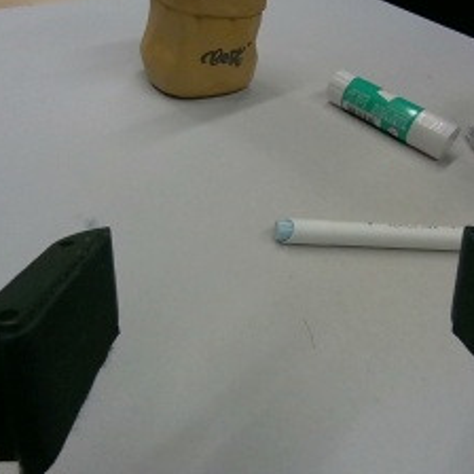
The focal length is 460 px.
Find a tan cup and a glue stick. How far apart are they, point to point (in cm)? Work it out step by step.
Tan cup: at (197, 45), depth ≈ 29.9 cm
Glue stick: at (426, 130), depth ≈ 30.4 cm
Offset in the image plane ≈ 16.1 cm
Depth offset = 30.4 - 29.9 = 0.5 cm
Total distance = √(offset in the image plane² + depth offset²) = √(16.1² + 0.5²) = 16.1 cm
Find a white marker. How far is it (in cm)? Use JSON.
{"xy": [297, 231], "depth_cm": 22.5}
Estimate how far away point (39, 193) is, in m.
0.232
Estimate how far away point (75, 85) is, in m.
0.316
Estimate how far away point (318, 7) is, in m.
0.528
